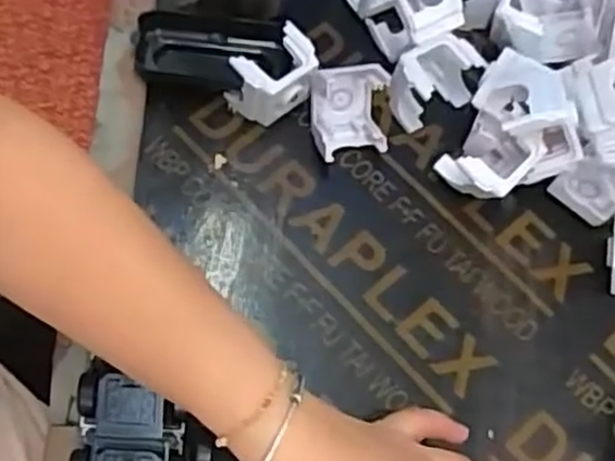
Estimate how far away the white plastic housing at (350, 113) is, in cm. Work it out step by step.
Opposite edges: (332, 68), (332, 162)
Real size: about 6.4 cm
Size in the image = 162 - 68 = 94 px
Focal length: about 760 px
Depth = focal length * real size / size in the image = 760 * 6.4 / 94 = 51.7 cm
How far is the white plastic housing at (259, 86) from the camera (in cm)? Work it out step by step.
Opposite edges: (228, 105), (314, 47)
Real size: about 7.1 cm
Size in the image = sqrt((314 - 228)^2 + (105 - 47)^2) = 104 px
Depth = focal length * real size / size in the image = 760 * 7.1 / 104 = 51.9 cm
